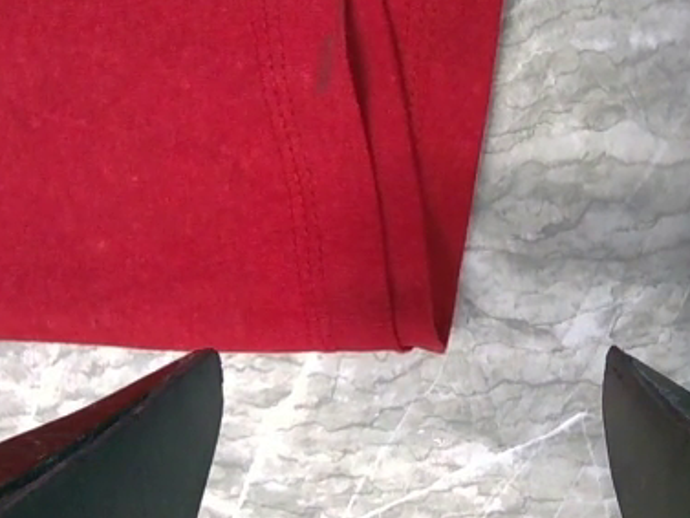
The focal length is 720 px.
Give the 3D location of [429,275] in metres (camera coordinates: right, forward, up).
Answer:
(0.024, 0.205, -0.005)

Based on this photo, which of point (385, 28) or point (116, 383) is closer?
point (385, 28)

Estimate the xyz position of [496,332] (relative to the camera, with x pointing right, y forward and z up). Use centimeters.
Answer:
(4.6, 21.2, -2.2)

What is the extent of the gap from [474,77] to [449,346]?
0.079m

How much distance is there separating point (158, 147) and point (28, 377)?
3.63 inches

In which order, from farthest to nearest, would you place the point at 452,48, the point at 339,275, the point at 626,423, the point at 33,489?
the point at 339,275 > the point at 452,48 > the point at 626,423 > the point at 33,489

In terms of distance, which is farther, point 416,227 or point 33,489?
point 416,227

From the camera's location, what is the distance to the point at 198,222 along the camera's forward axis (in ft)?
0.698

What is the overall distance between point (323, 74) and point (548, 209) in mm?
71

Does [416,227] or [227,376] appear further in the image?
[227,376]

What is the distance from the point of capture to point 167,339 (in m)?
0.226

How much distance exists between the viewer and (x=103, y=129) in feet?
0.684

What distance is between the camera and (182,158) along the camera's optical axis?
0.208m

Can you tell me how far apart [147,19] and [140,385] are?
0.111 meters

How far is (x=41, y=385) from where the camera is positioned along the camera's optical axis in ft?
0.798

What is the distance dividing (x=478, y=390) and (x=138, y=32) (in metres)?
0.140

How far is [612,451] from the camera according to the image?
0.437 ft

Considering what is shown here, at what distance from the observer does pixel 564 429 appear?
21.8 cm

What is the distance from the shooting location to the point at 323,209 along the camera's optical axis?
205 mm

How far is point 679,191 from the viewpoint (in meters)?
0.190

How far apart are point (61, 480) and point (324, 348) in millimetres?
130

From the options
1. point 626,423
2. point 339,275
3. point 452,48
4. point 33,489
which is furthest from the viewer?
point 339,275

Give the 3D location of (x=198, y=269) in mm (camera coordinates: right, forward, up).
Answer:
(-42, 216, -3)
